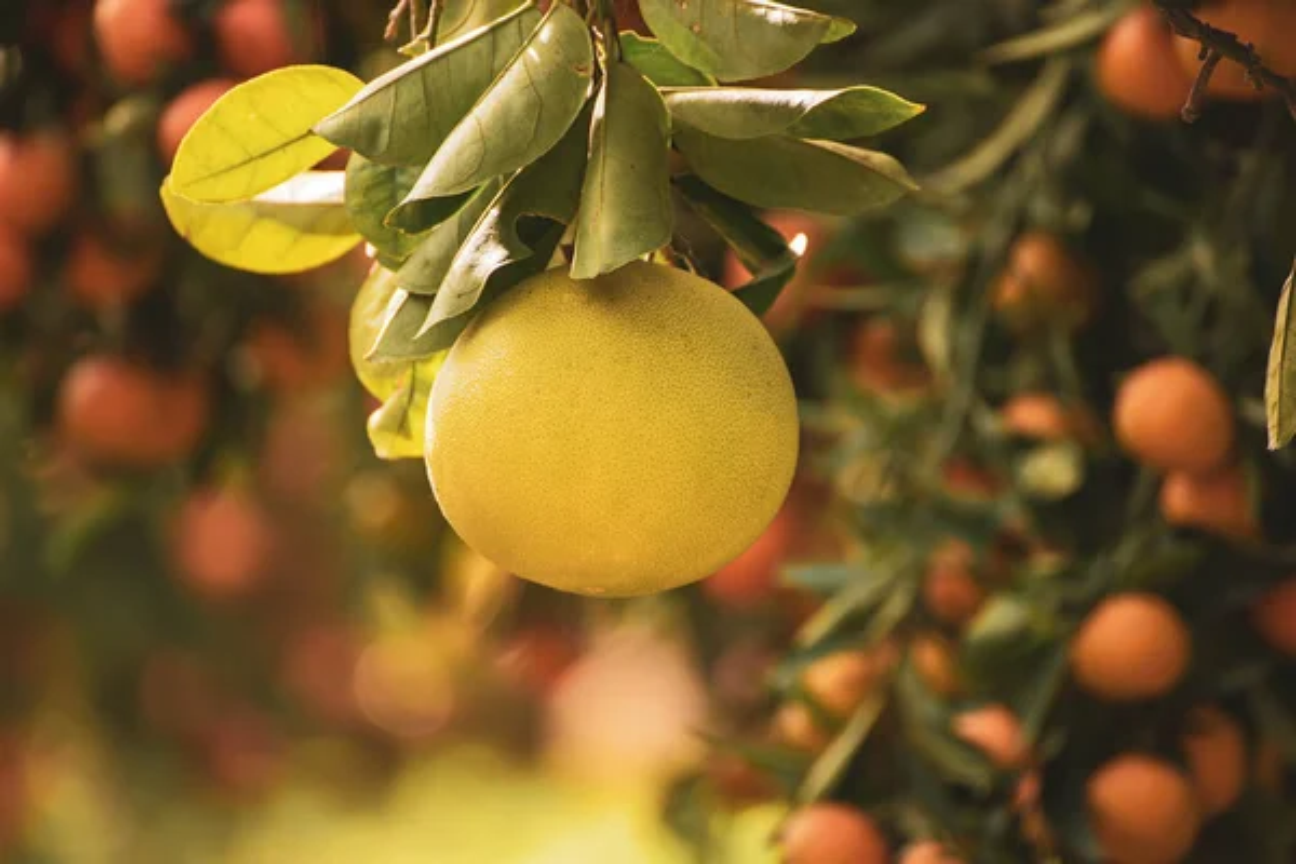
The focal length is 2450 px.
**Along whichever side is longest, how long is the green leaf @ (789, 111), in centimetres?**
9.4 cm.

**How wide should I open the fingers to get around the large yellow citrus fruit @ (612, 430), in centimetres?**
13.2 cm.

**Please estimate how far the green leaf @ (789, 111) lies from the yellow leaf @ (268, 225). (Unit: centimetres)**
22.9 cm.

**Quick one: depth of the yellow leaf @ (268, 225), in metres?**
0.978 m.

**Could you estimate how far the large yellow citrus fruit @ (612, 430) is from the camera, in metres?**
0.862 m.

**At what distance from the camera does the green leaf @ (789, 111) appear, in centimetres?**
87.3 cm.

